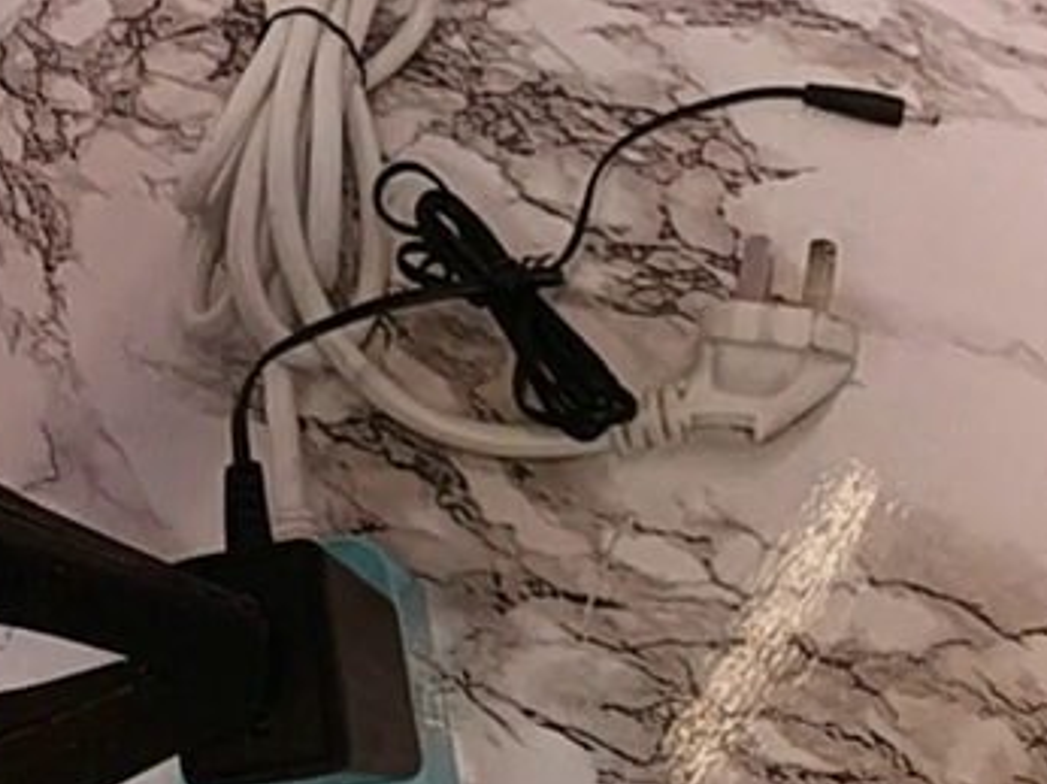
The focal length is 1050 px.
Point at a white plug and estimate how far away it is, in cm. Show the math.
Location: (776, 358)
Endpoints: (699, 326), (819, 408)
Apparent size = √((819 - 699)² + (408 - 326)²) = 145 px
True size ≈ 3.0 cm
Depth = focal length · true size / apparent size = 1050 · 3.0 / 145 = 21.7 cm
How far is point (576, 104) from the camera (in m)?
0.265
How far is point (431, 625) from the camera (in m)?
0.221
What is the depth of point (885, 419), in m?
0.230
